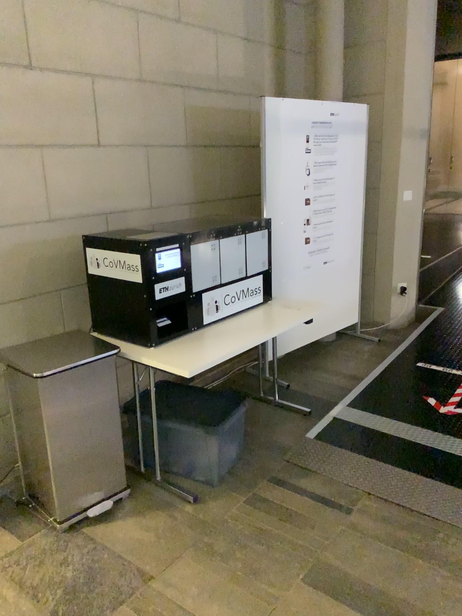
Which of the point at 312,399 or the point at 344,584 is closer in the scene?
the point at 344,584

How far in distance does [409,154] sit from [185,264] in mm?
2716

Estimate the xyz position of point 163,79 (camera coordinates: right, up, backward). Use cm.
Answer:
(-44, 146, -337)

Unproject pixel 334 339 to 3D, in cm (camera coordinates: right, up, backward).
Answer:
(90, -33, -443)

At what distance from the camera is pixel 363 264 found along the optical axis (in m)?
4.56

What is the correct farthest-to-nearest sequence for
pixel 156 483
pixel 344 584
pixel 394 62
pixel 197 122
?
pixel 394 62 → pixel 197 122 → pixel 156 483 → pixel 344 584

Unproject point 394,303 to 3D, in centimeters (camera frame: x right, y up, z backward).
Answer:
(151, -2, -469)

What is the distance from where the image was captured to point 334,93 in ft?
13.2

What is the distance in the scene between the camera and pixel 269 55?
425 cm

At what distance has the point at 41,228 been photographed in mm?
2801

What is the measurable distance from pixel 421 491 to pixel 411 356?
1.61 m

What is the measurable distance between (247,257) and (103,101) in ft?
4.13

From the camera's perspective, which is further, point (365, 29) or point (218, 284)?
point (365, 29)

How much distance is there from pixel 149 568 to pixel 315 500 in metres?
0.82

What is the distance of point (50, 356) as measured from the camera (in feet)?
9.45

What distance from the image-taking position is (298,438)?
2930 mm

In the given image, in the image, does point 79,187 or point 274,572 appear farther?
point 79,187

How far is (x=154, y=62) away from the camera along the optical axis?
3.28 meters

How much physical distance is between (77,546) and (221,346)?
1.05 metres

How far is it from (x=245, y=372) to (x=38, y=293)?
161 cm

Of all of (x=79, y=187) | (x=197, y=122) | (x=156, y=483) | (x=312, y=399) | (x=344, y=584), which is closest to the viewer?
(x=344, y=584)

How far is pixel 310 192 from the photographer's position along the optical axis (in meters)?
3.74

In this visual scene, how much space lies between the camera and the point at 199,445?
8.31ft
